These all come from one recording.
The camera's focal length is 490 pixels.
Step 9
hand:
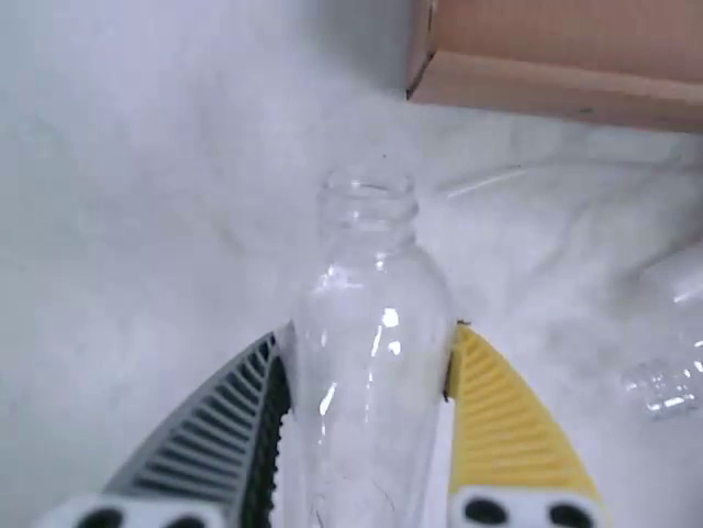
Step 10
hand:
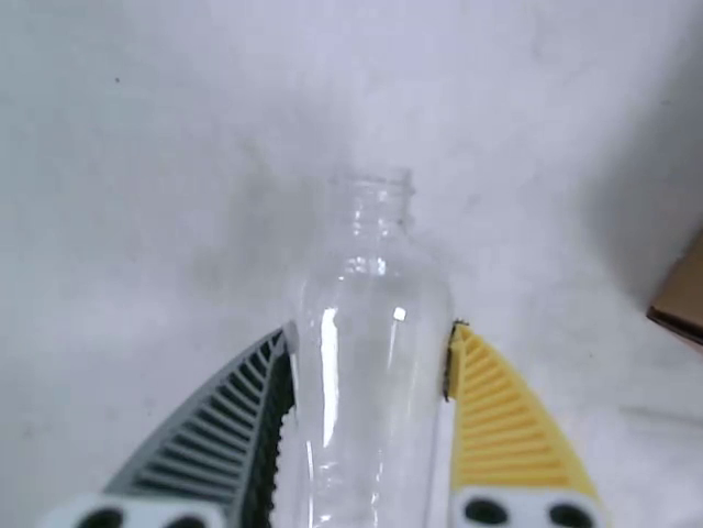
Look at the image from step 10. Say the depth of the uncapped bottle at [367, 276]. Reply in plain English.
0.134 meters from the camera.

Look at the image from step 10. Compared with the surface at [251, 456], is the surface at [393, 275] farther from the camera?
yep

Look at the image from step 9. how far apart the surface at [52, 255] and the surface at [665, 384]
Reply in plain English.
approx 0.227 meters

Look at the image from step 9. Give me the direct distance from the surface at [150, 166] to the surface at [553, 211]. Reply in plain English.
They're about 0.141 meters apart.

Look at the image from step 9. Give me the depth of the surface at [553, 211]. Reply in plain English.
Looks like 0.174 meters.

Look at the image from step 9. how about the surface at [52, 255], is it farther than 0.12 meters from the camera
yep

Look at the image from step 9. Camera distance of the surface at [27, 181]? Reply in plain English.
About 0.174 meters.

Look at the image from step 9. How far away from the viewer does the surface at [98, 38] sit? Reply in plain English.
Its depth is about 0.165 meters.

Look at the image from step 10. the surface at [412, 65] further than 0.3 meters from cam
nope

